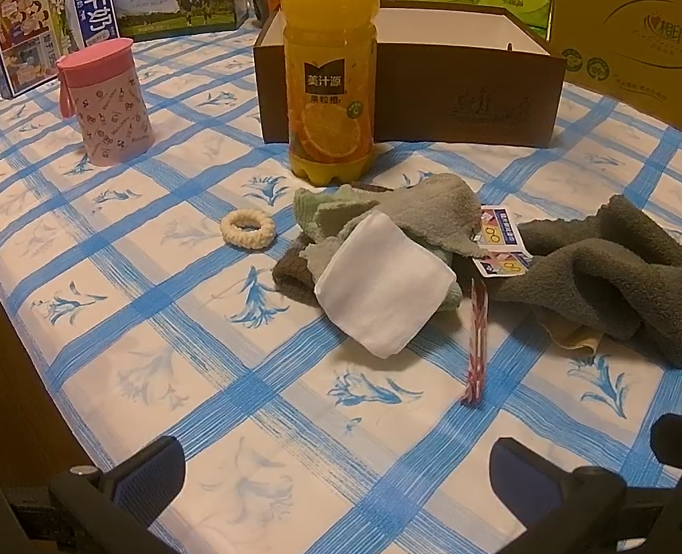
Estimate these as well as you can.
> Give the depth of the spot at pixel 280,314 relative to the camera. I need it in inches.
I'd say 14.4 in.
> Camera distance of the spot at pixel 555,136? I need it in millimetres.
It's 583 mm away.
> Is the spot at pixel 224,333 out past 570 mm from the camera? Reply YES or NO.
NO
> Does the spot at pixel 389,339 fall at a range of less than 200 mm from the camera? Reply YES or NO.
NO
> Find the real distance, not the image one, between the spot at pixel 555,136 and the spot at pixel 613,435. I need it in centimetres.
Somewhere around 42.5 cm.
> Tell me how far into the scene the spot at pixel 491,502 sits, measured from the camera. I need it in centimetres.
It's roughly 25.4 cm from the lens.
